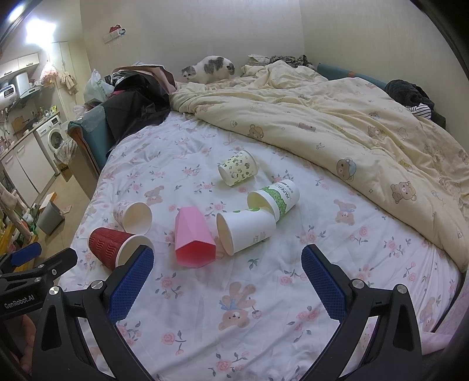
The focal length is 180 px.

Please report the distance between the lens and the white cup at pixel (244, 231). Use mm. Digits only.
259
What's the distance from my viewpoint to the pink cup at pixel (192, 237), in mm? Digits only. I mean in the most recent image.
251
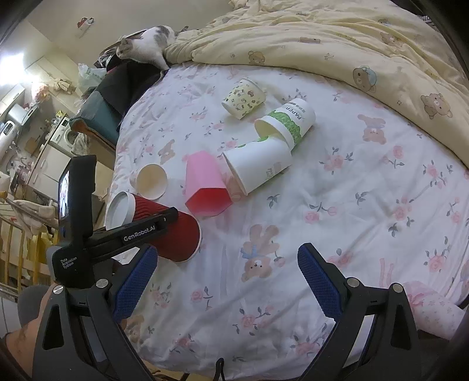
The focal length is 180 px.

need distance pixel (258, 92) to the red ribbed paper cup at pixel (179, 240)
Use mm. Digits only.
303
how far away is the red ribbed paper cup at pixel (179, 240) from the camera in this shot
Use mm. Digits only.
238
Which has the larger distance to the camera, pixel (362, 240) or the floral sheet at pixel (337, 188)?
floral sheet at pixel (337, 188)
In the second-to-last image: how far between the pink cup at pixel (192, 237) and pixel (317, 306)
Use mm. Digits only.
209
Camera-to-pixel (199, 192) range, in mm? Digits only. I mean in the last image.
239
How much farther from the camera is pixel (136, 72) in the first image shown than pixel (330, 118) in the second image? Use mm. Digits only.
672
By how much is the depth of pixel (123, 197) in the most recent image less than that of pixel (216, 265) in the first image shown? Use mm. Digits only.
85
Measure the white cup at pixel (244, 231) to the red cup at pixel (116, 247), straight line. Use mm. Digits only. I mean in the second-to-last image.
194
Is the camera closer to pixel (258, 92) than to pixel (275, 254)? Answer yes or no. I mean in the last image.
no
